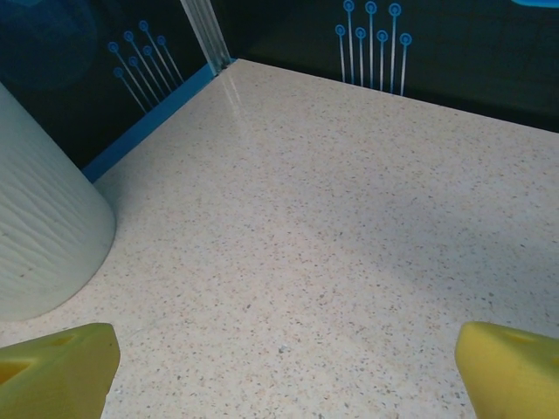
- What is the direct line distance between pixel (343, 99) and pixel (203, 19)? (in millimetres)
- About 361 millimetres.
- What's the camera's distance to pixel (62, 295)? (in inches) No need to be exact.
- About 18 inches.
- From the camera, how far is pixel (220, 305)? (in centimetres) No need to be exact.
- About 40 centimetres.
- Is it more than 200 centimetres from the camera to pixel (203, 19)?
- No.
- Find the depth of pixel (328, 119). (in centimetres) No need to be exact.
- About 55 centimetres.
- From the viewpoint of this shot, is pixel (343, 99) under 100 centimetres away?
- Yes.
